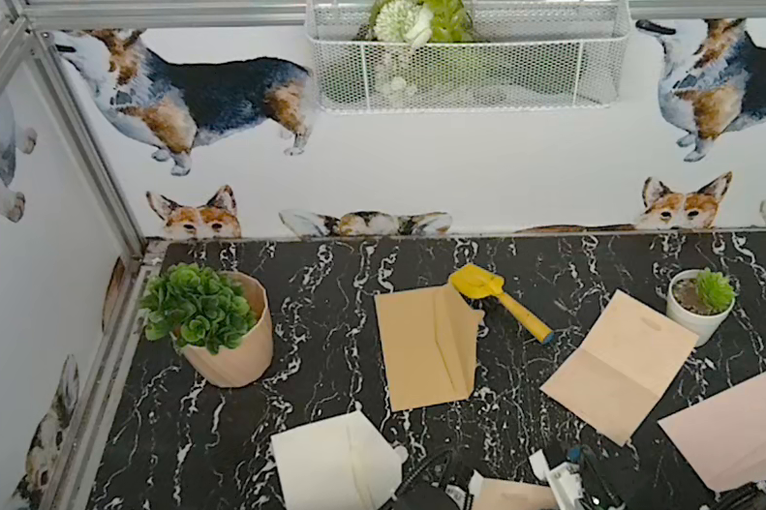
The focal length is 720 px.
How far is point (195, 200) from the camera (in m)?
1.210
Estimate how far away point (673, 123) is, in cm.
112.2
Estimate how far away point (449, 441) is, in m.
0.992
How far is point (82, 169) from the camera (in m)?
1.106
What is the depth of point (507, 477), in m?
0.959
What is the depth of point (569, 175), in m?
1.210
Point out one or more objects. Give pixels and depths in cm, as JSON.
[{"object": "brown kraft envelope", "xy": [430, 336], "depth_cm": 110.5}, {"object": "yellow toy shovel", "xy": [478, 284], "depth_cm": 115.1}, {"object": "fern and white flower", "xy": [416, 14], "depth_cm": 83.3}, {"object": "green plant in terracotta pot", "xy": [223, 321], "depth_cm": 92.9}, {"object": "small plant in white pot", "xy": [703, 298], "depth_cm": 102.7}]
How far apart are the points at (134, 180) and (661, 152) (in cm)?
84.9
